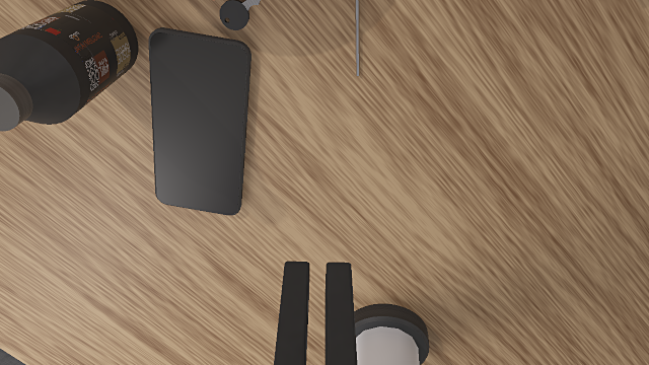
1. I want to know how far the key at x=236, y=13 is from the camera. Measure in centimeters. Answer in a sentence.
The key at x=236, y=13 sits about 37.2 cm away.
2. I want to know how far the spot at pixel x=57, y=263 is from the camera. Measure in centimeters. Answer in a sentence.
The spot at pixel x=57, y=263 sits about 52.9 cm away.
3. I want to know how far the bottle at x=63, y=63 is from the camera. Measure in centimeters. Answer in a sentence.
The bottle at x=63, y=63 sits about 30.9 cm away.
4. I want to know how far the phone at x=199, y=119 is from the camera. Measure in centimeters. Answer in a sentence.
The phone at x=199, y=119 sits about 41.5 cm away.
5. I want to know how far the spot at pixel x=351, y=217 is from the camera. Measure in centimeters. Answer in a sentence.
The spot at pixel x=351, y=217 sits about 46.2 cm away.
6. I want to know how far the spot at pixel x=385, y=261 is from the camera. Measure in centimeters. Answer in a sentence.
The spot at pixel x=385, y=261 sits about 48.5 cm away.
7. Of the spot at pixel x=384, y=56 and the spot at pixel x=3, y=271, which is a longer way from the camera? Answer in a sentence.
The spot at pixel x=3, y=271 lies farther out.
8. From the spot at pixel x=133, y=338, how far is the phone at x=199, y=119 (centimeters)? Answer in a sentence.
They're about 30.5 cm apart.
